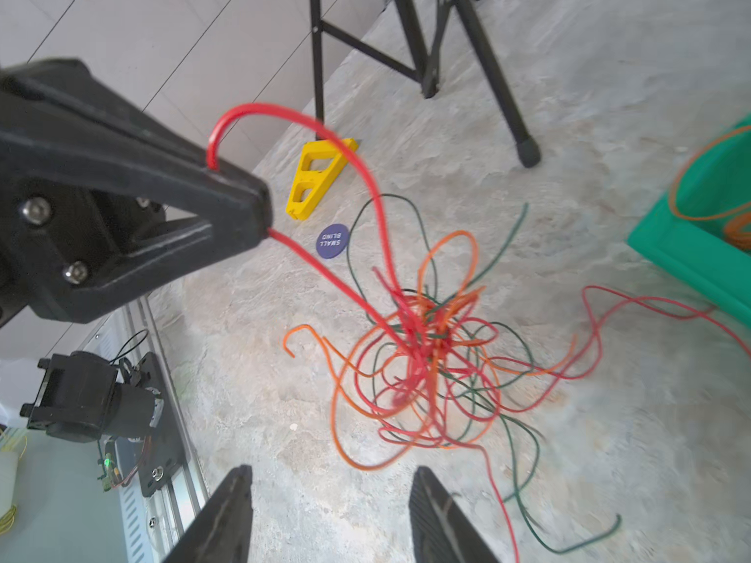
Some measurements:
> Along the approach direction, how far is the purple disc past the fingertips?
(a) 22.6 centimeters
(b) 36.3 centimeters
(b) 36.3 centimeters
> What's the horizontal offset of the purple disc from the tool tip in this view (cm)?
0.5 centimeters right
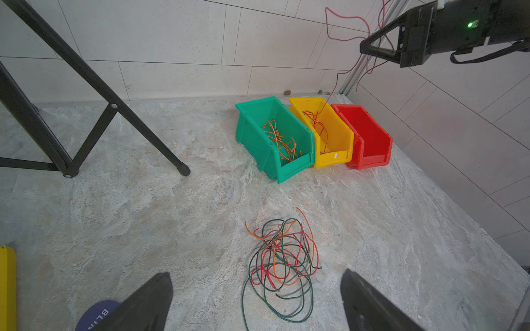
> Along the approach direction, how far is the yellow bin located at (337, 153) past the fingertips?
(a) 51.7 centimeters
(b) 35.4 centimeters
(b) 35.4 centimeters
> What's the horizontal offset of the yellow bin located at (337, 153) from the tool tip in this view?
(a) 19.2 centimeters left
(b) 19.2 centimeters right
(b) 19.2 centimeters right
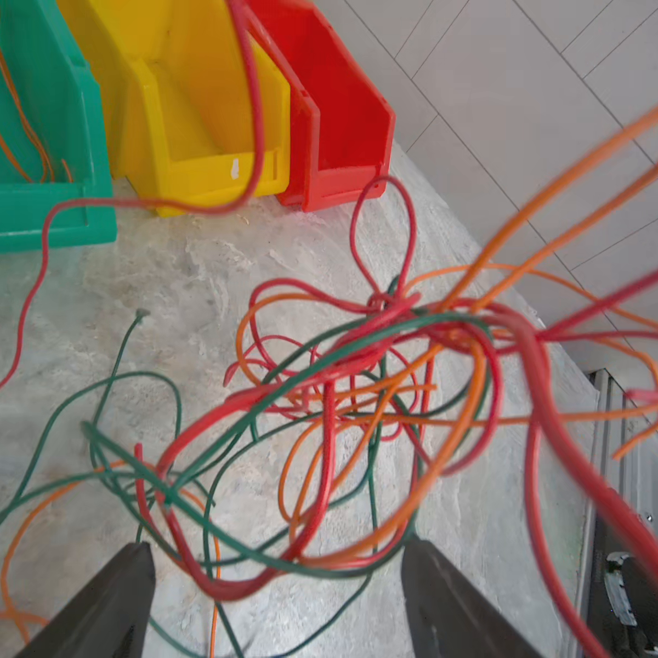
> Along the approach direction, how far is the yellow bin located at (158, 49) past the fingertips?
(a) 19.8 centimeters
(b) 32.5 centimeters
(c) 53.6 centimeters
(b) 32.5 centimeters
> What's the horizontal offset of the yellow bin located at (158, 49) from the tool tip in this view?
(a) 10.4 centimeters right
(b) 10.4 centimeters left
(b) 10.4 centimeters left
